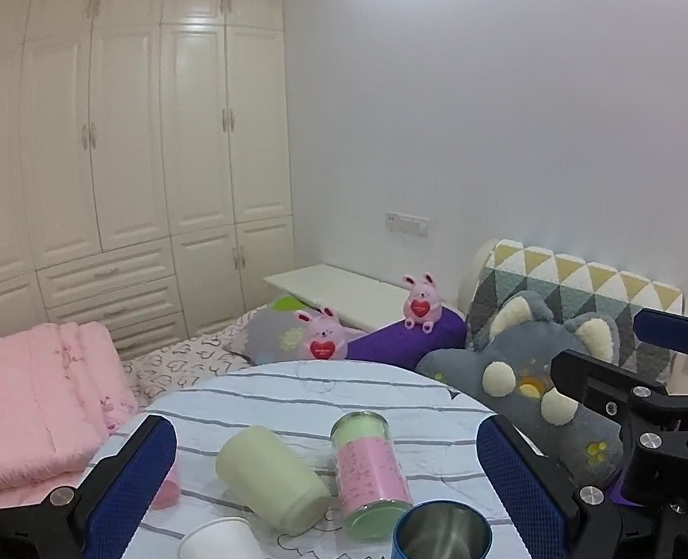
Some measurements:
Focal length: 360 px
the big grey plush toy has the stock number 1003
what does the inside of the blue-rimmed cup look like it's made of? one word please metal
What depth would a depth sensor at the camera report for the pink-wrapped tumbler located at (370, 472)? The pink-wrapped tumbler located at (370, 472) sits about 1.0 feet away.
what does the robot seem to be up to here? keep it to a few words picking up or sorting cups
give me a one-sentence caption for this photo a robot gripper reaches toward several cups on a round table in a bedroom with plush toys and tall cabinets.
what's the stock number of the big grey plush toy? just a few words stock number 1003
